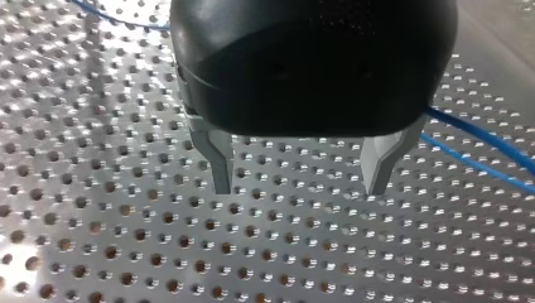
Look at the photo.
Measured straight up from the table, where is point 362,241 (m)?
~0.000 m.
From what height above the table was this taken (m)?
~0.258 m.
